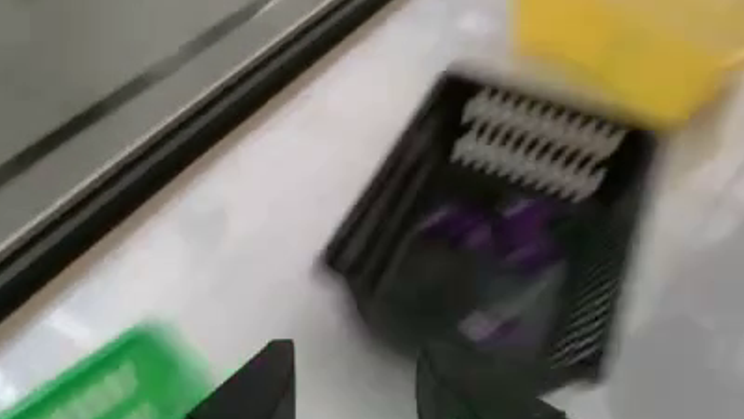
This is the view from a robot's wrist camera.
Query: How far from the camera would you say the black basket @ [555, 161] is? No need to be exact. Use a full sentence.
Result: The black basket @ [555, 161] appears at a camera distance of 31 cm.
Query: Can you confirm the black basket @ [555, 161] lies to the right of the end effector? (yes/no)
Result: Yes.
